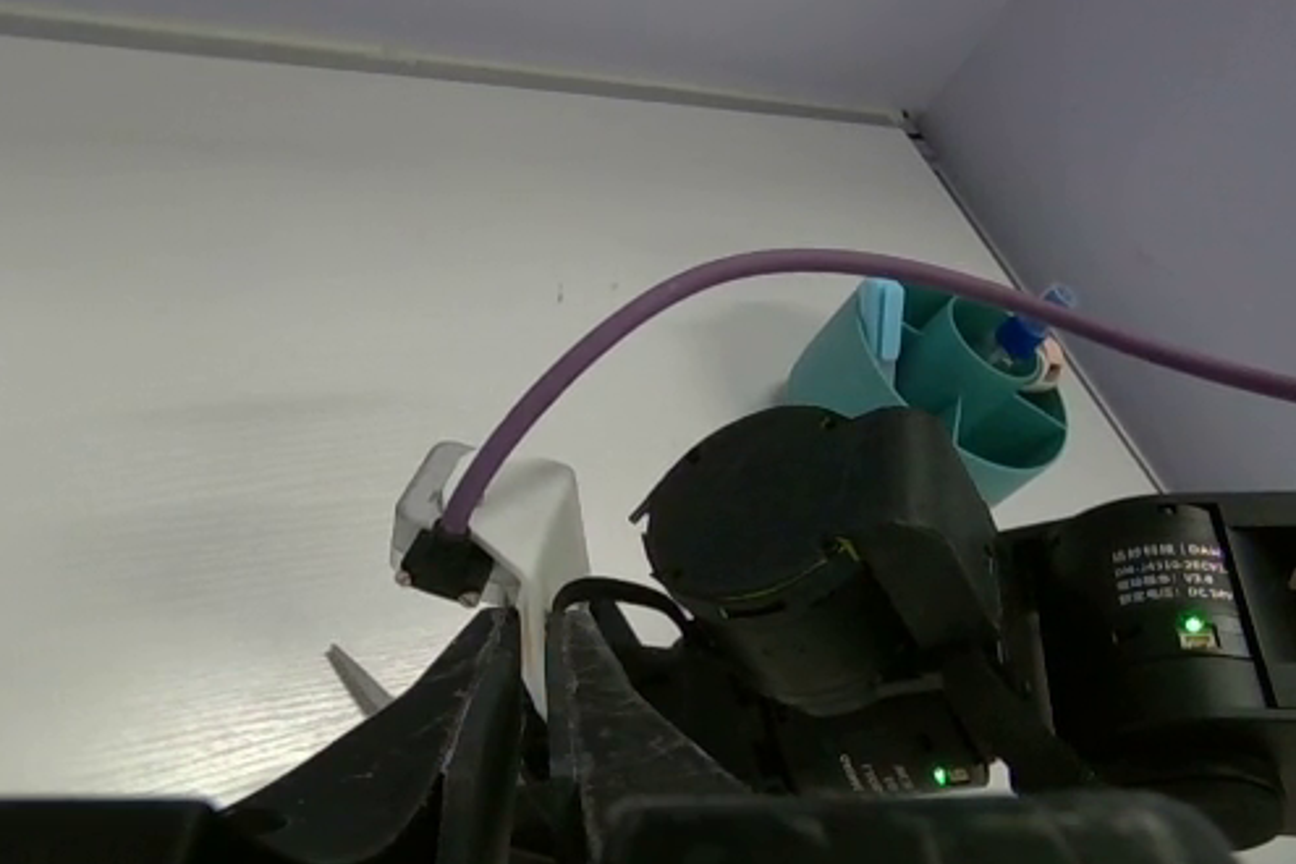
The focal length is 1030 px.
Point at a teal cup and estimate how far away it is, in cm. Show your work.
Position in the image: (1009, 433)
Edges: (829, 324), (1063, 441)
Size in the image = sqrt((1063 - 829)^2 + (441 - 324)^2) = 262 px
True size: about 15.4 cm
Depth = focal length * true size / size in the image = 1030 * 15.4 / 262 = 60.5 cm
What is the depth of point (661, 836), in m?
0.04
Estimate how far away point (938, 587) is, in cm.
22.1
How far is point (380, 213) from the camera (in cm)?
58.3
